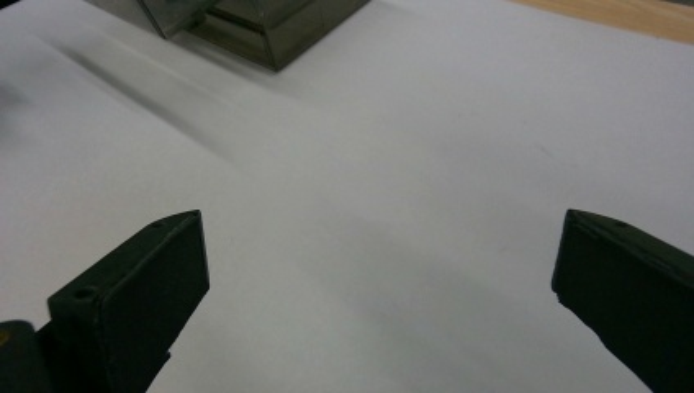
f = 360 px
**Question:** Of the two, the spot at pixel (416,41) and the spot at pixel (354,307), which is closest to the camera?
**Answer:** spot at pixel (354,307)

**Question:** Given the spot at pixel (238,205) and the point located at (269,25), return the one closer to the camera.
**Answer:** spot at pixel (238,205)

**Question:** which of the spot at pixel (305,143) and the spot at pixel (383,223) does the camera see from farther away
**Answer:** spot at pixel (305,143)

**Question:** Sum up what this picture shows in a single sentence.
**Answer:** Two open gripper fingers are over a mostly bare, pale surface, with part of a dark, glossy object at the top left and a light brown strip at the top right.

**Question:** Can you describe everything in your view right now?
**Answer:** I'm looking down at a plain, pale surface with soft shadows and reflections on it, and my two dark gripper fingers reach in from the left and right. At the top left is part of a dark, shiny, angular object, cut off by the edge of the picture. A strip of light brown, wood-like material shows in the top right corner.

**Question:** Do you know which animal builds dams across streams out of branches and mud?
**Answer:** Beavers build dams out of branches and mud.

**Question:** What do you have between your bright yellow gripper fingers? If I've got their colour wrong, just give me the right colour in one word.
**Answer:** Black

